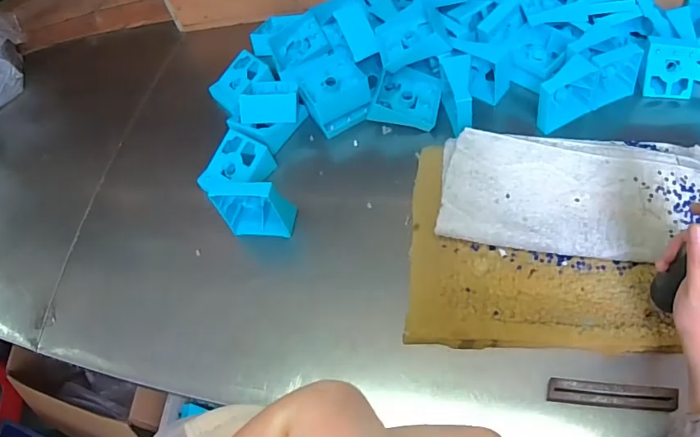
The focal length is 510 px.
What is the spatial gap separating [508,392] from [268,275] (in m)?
0.313

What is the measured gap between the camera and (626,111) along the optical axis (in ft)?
2.181

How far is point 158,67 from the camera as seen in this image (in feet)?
3.059

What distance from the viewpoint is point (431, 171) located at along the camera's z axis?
60.7 cm

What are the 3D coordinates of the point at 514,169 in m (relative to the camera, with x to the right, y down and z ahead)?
(0.190, -0.059, 0.568)

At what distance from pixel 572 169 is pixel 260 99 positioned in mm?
429

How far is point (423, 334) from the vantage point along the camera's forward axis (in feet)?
1.664

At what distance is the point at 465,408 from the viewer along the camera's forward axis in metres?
0.467

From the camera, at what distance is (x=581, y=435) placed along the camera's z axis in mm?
423

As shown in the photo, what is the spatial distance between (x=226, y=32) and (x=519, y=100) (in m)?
0.583

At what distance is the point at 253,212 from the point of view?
0.639m

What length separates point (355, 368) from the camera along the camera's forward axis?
1.712ft

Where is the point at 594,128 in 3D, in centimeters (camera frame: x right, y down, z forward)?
(35.1, -13.6, 66.7)

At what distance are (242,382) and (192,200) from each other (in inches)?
11.33

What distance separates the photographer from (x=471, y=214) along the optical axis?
1.781 feet

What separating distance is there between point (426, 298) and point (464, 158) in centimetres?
17.5

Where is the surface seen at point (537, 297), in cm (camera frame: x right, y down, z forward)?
(19.6, 8.3, 50.1)
